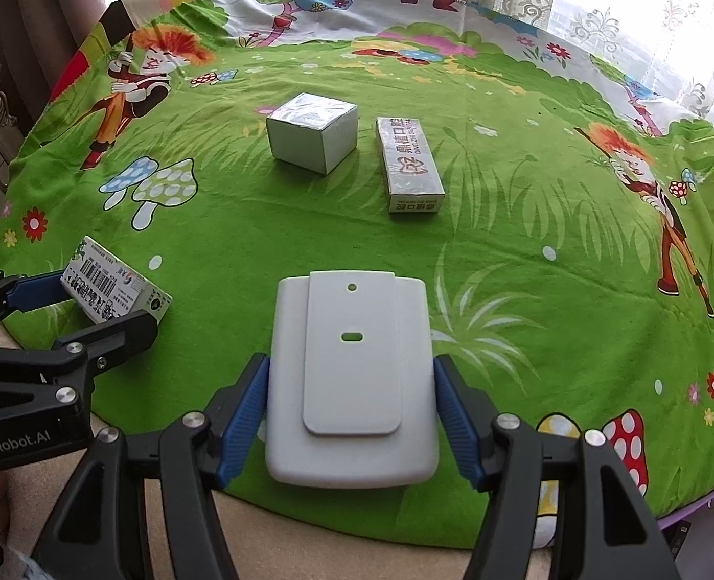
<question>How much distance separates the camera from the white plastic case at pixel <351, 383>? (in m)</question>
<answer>0.101 m</answer>
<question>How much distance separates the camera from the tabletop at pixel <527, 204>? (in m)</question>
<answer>0.180 m</answer>
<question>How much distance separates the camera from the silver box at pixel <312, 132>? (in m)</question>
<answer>0.159 m</answer>
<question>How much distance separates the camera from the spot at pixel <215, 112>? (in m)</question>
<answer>0.226 m</answer>
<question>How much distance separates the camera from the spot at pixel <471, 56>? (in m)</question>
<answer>0.318 m</answer>
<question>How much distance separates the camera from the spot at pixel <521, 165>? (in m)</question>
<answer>0.199 m</answer>
